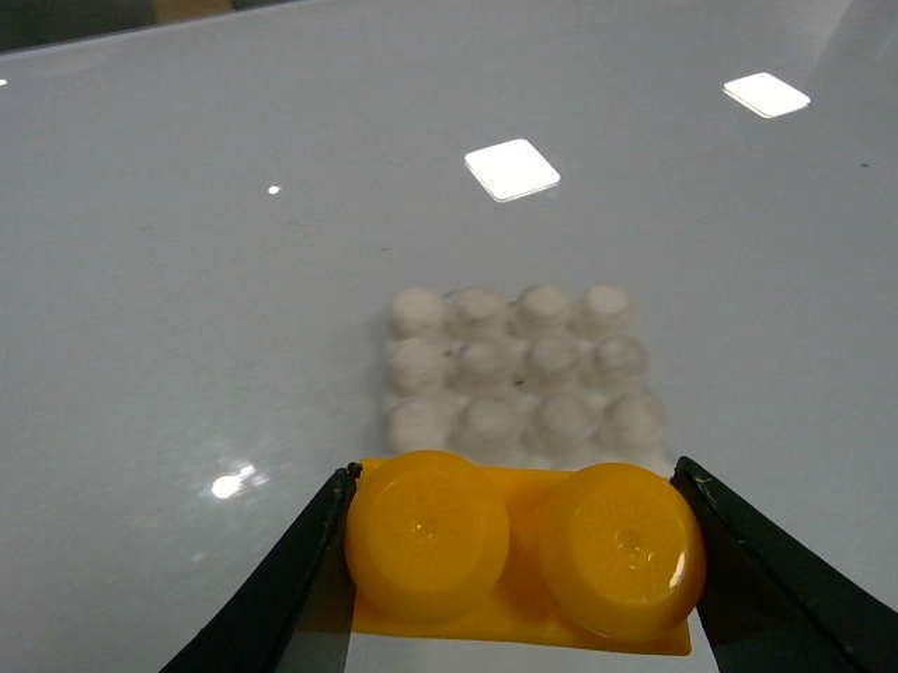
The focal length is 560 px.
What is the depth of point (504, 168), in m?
0.392
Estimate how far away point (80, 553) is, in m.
0.230
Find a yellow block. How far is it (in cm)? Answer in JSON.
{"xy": [584, 560], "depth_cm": 8.2}
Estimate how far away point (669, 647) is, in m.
0.085
